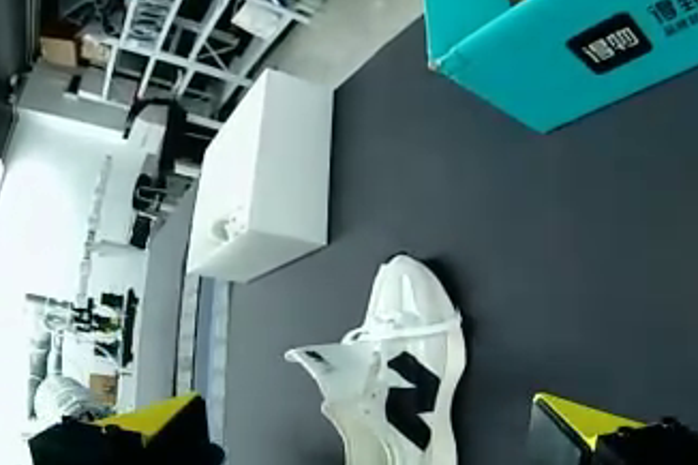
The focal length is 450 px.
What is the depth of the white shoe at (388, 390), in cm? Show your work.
Actual size ≈ 15.0 cm
Opposite edges: (323, 411), (462, 368)
Size in pixels = √((462 - 323)² + (411 - 368)²) = 145 px
Distance = focal length × actual size / size in pixels = 450 × 15.0 / 145 = 46.6 cm
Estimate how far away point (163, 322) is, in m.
1.824
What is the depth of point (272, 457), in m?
0.761
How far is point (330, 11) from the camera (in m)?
3.005
